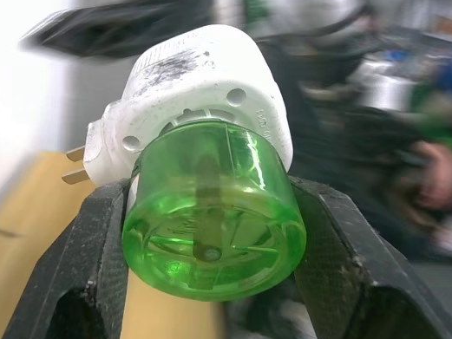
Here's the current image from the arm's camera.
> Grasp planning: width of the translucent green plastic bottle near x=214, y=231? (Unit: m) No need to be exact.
0.04 m.
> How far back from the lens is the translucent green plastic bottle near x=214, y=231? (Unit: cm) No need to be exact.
8 cm.
